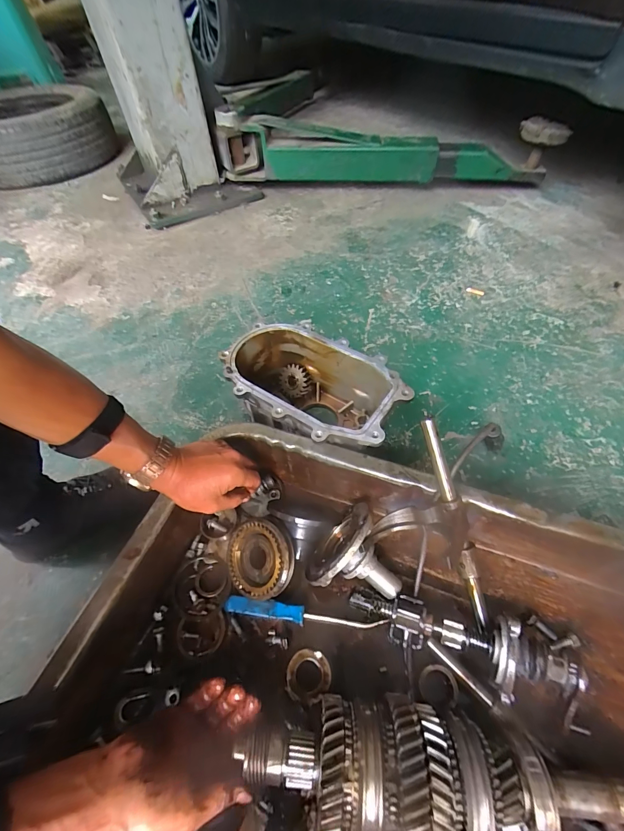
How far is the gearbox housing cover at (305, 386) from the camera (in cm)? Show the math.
Edge pixels: (220, 354), (390, 412)
Actual size across the line of sight ≈ 28.2 cm
Size in the image = sqrt((390 - 220)^2 + (412 - 354)^2) = 180 px
Focal length ≈ 340 px
Distance = focal length * actual size / size in the image = 340 * 28.2 / 180 = 53.3 cm
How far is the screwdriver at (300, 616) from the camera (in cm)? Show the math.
Edge pixels: (225, 601), (380, 626)
Actual size across the line of sight ≈ 18.8 cm
Size in the image = sqrt((380 - 225)^2 + (626 - 601)^2) = 157 px
Distance = focal length * actual size / size in the image = 340 * 18.8 / 157 = 40.7 cm
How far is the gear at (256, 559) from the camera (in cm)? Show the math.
Edge pixels: (260, 518), (260, 600)
Actual size across the line of sight ≈ 10.1 cm
Size in the image = 600 - 518 = 82 px
Distance = focal length * actual size / size in the image = 340 * 10.1 / 82 = 41.9 cm
